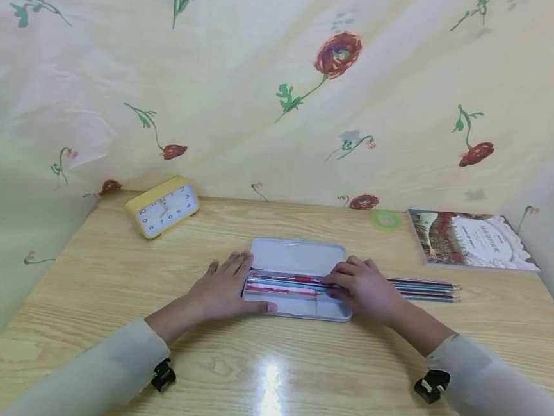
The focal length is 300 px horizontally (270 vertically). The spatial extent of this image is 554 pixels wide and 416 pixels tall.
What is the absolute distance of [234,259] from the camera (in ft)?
2.041

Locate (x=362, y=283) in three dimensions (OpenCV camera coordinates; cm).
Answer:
(13.7, 13.5, 49.2)

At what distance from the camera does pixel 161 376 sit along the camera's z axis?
1.376 feet

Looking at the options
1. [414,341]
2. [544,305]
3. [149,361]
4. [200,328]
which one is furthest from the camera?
[544,305]

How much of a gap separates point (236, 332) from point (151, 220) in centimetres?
31.3

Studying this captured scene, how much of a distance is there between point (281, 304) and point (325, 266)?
0.123 metres

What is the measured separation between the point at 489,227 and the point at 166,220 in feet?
2.424

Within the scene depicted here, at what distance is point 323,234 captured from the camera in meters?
0.685

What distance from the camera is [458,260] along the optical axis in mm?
638

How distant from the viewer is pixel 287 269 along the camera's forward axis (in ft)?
1.989

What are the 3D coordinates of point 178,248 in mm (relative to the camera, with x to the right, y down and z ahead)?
(-215, 98, 659)

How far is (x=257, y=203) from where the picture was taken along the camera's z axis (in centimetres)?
76.8

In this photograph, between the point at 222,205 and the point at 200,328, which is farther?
the point at 222,205

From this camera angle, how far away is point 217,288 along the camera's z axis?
0.499 m

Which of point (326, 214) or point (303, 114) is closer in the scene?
point (303, 114)

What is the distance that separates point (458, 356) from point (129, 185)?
2.494 ft

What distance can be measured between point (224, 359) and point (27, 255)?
40.3 centimetres

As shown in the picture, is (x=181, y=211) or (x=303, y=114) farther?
(x=181, y=211)

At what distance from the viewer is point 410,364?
0.504 metres

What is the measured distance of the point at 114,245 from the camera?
65.5 cm

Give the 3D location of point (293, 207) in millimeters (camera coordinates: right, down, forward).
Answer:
(41, -2, 759)

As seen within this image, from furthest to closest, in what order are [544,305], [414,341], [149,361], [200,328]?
[544,305] → [200,328] → [414,341] → [149,361]

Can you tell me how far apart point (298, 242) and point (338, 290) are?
0.144 metres
